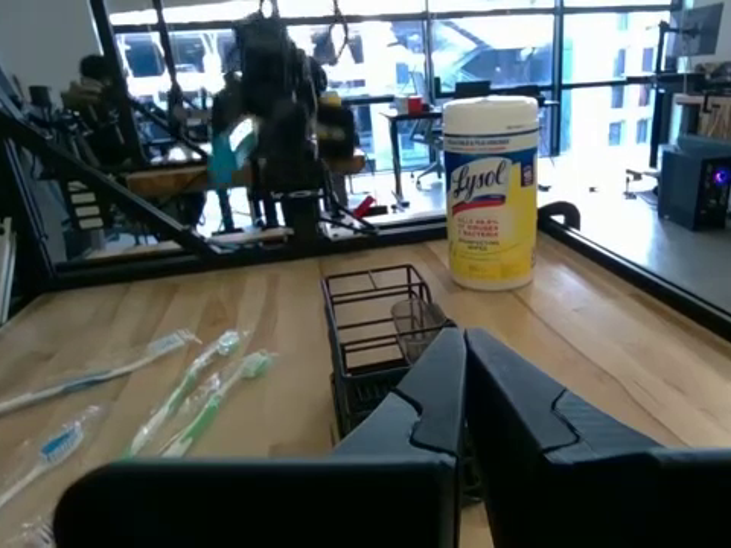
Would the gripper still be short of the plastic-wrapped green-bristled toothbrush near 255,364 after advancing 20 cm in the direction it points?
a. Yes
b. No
a.
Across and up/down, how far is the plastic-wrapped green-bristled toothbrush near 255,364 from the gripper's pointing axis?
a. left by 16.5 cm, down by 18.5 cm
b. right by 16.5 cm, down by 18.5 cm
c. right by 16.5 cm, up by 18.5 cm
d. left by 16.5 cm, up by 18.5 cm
a.
